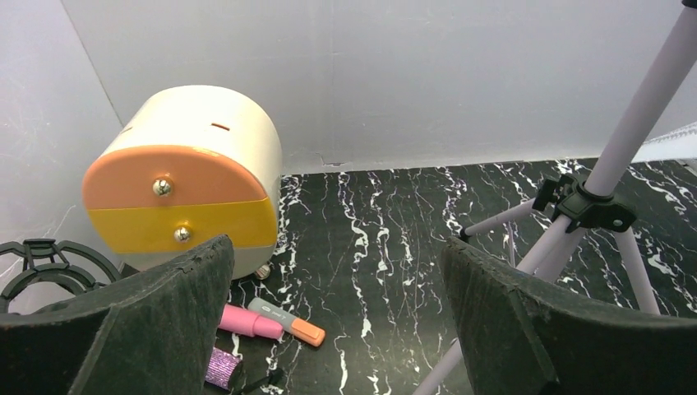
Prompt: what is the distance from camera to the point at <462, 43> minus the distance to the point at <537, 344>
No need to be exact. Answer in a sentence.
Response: The offset in depth of the point at <462, 43> relative to the point at <537, 344> is 55 centimetres.

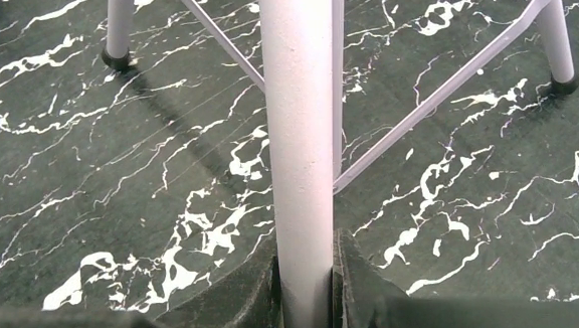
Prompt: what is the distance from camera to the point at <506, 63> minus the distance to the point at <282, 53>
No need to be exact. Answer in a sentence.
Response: The offset in depth of the point at <506, 63> relative to the point at <282, 53> is 25 centimetres.

